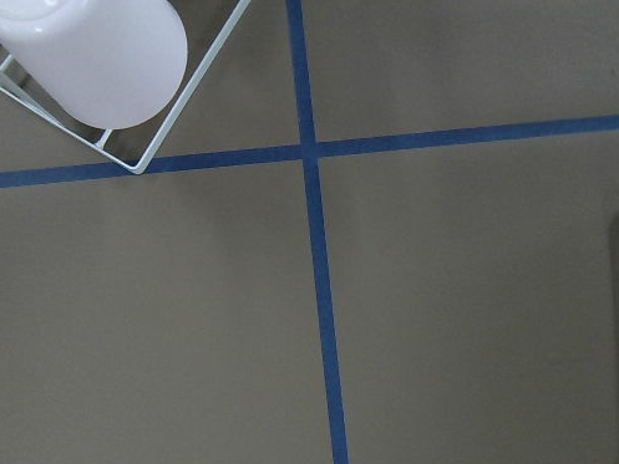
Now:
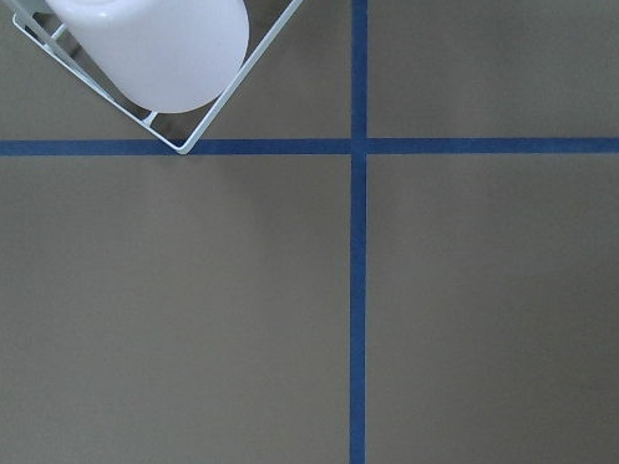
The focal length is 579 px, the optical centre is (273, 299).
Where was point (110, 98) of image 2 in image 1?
[61, 125]
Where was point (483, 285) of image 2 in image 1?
[444, 273]
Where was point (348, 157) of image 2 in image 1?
[299, 162]
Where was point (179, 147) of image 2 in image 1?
[134, 166]
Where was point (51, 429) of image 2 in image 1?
[28, 462]
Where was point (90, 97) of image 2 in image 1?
[41, 127]
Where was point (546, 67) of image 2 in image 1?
[478, 61]
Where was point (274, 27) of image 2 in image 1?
[215, 44]
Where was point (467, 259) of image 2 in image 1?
[425, 250]
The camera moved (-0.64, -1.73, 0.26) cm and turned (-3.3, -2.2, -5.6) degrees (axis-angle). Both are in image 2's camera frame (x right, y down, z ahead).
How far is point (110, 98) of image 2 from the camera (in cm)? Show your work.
In image 1: (61, 125)
Lens distortion: small
Without the rotation = (61, 125) rotated by (3.3, 2.2, 5.6) degrees = (102, 71)
Parallax in y = 71 - 98 = -27 px
Pixels from centre = 71 - 299 = -228 px
Depth = (focal length * move down - pixels from centre * move ahead) / parallax = (579 * (-1.73) - (-228) * 0.26) / (-27) = (-1001.67 - (-59.28)) / (-27) = -942.39 / (-27) = 34.9 cm
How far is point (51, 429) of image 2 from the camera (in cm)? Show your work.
In image 1: (28, 462)
Lens distortion: small
Without the rotation = (28, 462) rotated by (3.3, 2.2, 5.6) degrees = (44, 402)
Parallax in y = 402 - 429 = -27 px
Pixels from centre = 402 - 299 = 103 px
Depth = (focal length * move down - pixels from centre * move ahead) / parallax = (579 * (-1.73) - 103 * 0.26) / (-27) = (-1001.67 - 26.78) / (-27) = -1028.45 / (-27) = 38.1 cm
